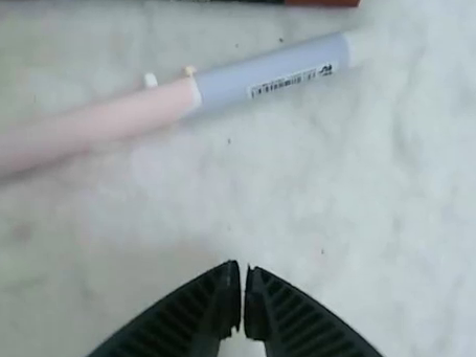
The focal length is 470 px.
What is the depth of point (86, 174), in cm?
15.4
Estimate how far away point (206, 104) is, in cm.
15.4
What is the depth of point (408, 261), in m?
0.151
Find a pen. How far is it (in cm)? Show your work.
Pixel: (41, 141)
Edge pixels: (148, 88), (159, 126)
Apparent span = √((159 − 148)² + (126 − 88)²) = 40 px
Physical span ≈ 1.3 cm
Distance = focal length × physical span ÷ apparent span = 470 × 1.3 ÷ 40 = 15.3 cm
